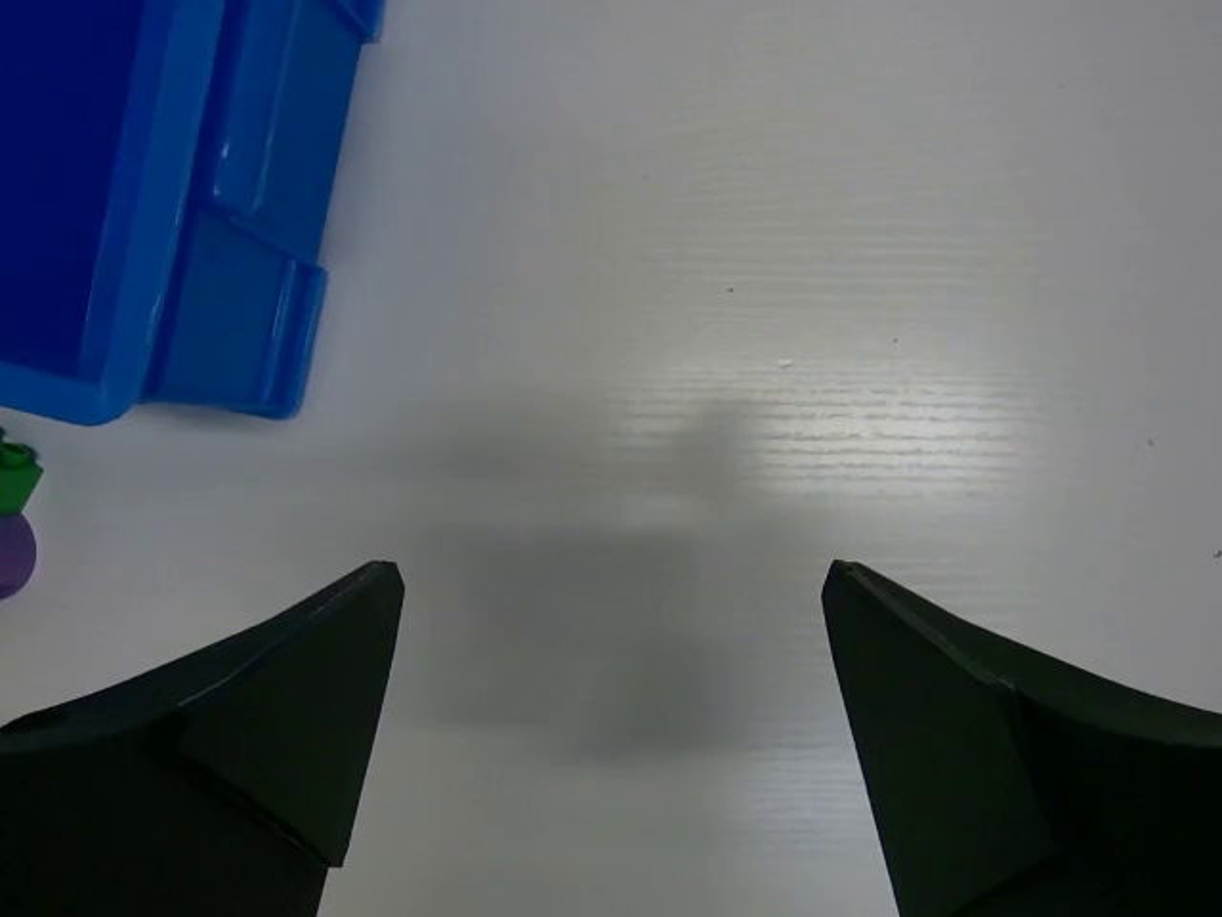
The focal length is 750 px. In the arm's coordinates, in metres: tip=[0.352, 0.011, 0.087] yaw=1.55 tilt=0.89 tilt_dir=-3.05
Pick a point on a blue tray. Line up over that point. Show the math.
Blue tray: at (176, 125)
Spot straight below the gripper: (657, 540)
Gap right in the image ≈ -0.106 m
Gap up in the image ≈ 0.106 m
Image right, in the arm's axes = (cos(yaw), sin(yaw)) = (cos(1.55), sin(1.55)) = (0.021, 1.000)
Image up, in the arm's axes = (-sin(yaw), cos(yaw)) = (-1.000, 0.021)
Move = gap right · image right + gap up · image up = -0.106 · (0.021, 1.000) + 0.106 · (-1.000, 0.021) = (-0.108, -0.104) m
Target = tip + move = (0.352, 0.011) + (-0.108, -0.104) = (0.244, -0.093) m
Length of the move = √((-0.108)² + (-0.104)²) = 0.150 m
Lined up already (within 0.02 m)? 0.150 ≥ 0.02, so no
